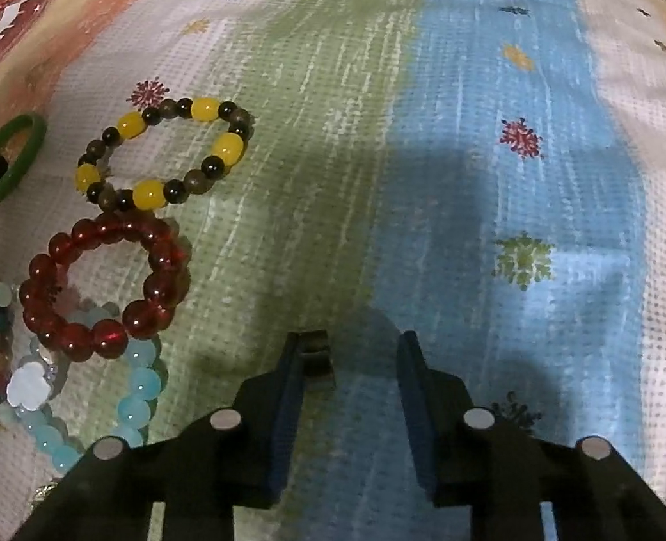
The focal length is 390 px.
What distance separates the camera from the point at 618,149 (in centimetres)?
14.5

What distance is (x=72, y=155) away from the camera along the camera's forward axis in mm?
169

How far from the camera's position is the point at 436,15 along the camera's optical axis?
0.630 ft

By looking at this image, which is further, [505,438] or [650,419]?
[650,419]

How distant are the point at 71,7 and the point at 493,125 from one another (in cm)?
39.3

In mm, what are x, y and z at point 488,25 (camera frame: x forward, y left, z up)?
(187, -91, 145)

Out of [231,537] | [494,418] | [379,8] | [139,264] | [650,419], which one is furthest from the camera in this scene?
[379,8]

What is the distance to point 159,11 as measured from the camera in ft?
0.719

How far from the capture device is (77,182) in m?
0.151

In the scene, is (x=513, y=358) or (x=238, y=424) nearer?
(x=238, y=424)

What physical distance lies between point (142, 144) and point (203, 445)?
15.0 cm

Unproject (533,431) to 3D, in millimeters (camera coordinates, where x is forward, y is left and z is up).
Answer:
(106, -62, -52)

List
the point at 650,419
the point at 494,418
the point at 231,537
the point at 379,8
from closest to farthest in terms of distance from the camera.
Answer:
the point at 231,537 < the point at 494,418 < the point at 650,419 < the point at 379,8

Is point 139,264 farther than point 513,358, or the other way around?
point 139,264

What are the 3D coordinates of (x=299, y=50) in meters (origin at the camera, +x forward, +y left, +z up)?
(0.185, 0.019, 0.116)

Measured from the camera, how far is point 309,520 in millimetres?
103

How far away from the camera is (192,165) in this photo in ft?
0.521

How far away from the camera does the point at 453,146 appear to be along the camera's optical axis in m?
0.151

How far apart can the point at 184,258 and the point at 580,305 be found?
5.62 inches

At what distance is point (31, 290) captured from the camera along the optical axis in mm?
124

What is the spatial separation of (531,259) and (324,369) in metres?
0.081

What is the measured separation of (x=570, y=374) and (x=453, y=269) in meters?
0.056

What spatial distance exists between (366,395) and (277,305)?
0.042m
